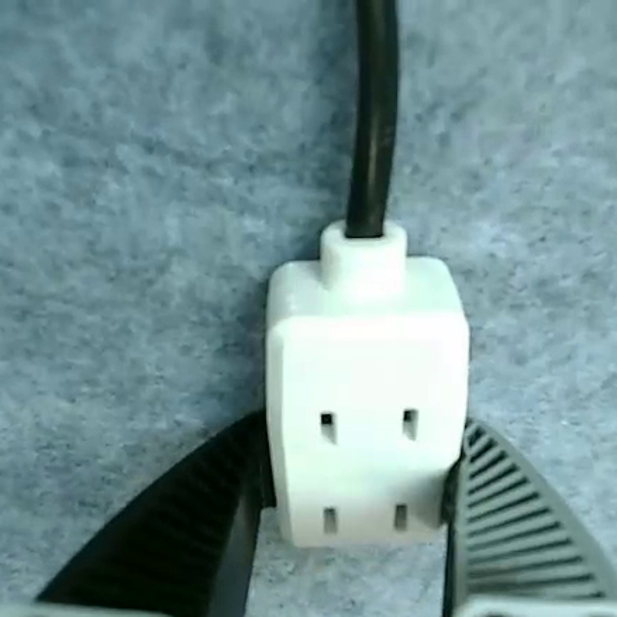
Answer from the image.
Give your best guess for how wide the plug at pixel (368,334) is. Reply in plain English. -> 1.3 inches wide.
